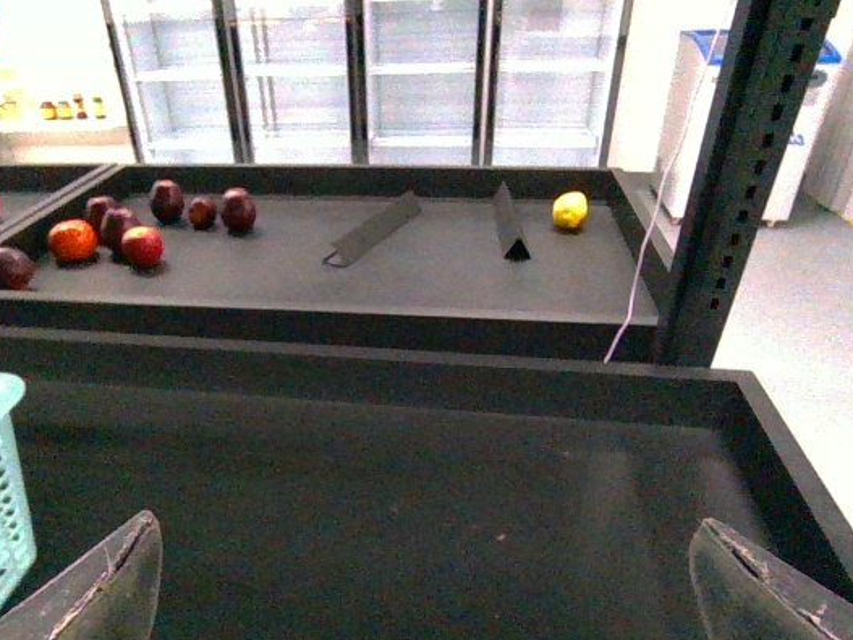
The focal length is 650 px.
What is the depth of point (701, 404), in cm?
75.7
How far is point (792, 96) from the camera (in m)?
0.592
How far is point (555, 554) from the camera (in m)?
0.619
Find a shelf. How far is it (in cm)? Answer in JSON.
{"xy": [342, 274], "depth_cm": 116.0}
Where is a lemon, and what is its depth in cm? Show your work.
Pixel: (570, 211)
Endpoints: (570, 192), (570, 232)
Size in pixels = 232 − 192 = 40 px
Physical size ≈ 8.4 cm
Depth = focal length × physical size ÷ size in pixels = 650 × 8.4 ÷ 40 = 136.5 cm
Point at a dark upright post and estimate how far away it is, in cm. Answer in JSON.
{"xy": [743, 161], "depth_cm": 62.9}
